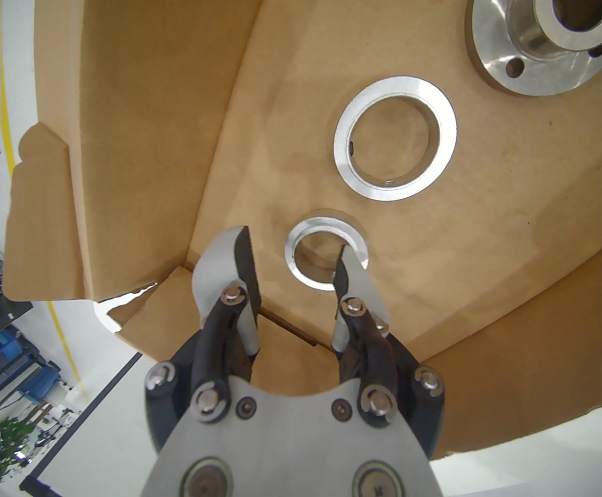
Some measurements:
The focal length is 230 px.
Q1. Distance, the surface at 529,229 to the surface at 96,328 (centimeters)?
A1. 289.6 centimetres

Q2. Tell me the distance from the viewpoint to the surface at 390,278. Measure in centimeters.
A2. 13.9 centimetres

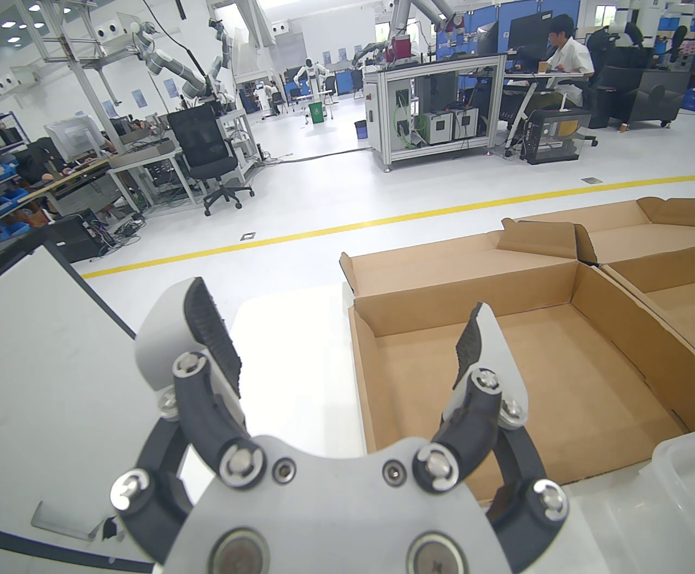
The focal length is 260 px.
Q3. Distance, the surface at 156,289 to the surface at 503,51 (centimeters)?
A3. 395.0 centimetres

Q4. Tell me the distance from the viewpoint to the surface at 321,183. Measure in centimeters.
A4. 293.4 centimetres

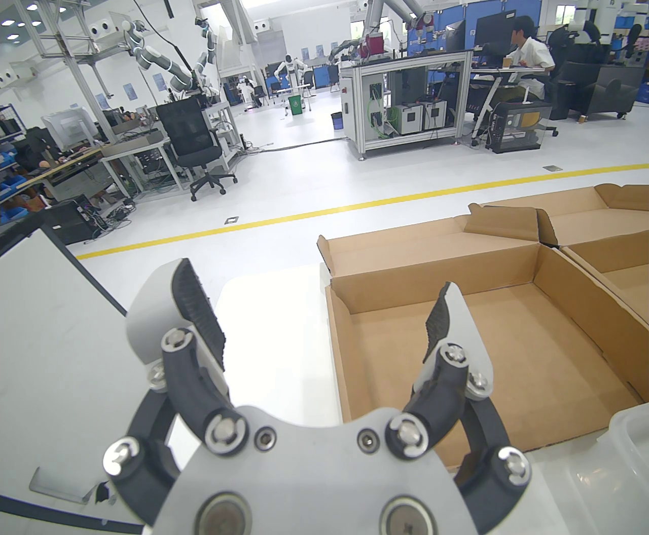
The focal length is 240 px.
Q5. Distance, the surface at 439,234 to the surface at 304,314 (centimeters)?
A5. 36.9 centimetres

Q6. Tell me the distance from the viewpoint to the surface at 186,182. Measure in centimeters.
A6. 329.5 centimetres

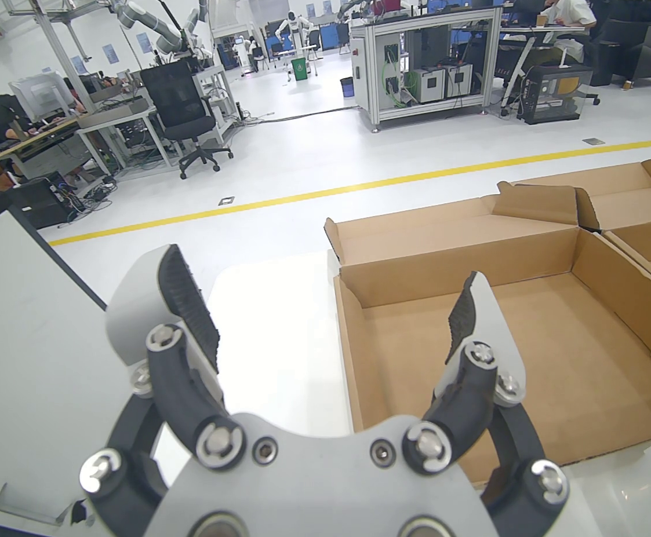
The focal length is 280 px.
Q7. Distance, the surface at 258,276 to the surface at 108,45 (centimeters)?
A7. 536.7 centimetres

Q8. Tell me the distance from the viewpoint to the surface at 448,22. Measure in centimeters.
A8. 228.3 centimetres

